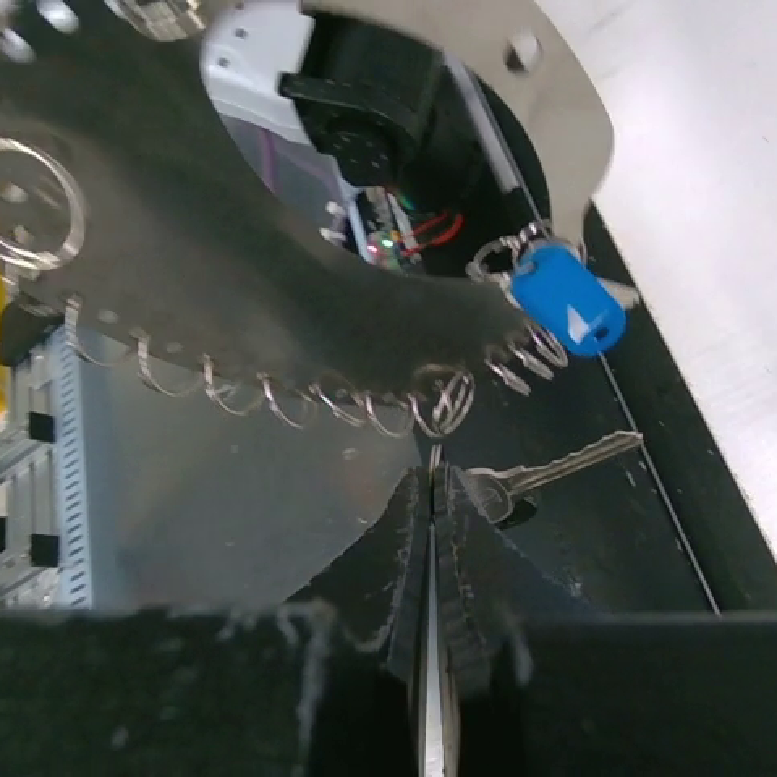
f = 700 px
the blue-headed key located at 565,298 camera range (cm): 22
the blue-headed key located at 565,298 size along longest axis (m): 0.04
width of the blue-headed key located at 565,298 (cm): 2
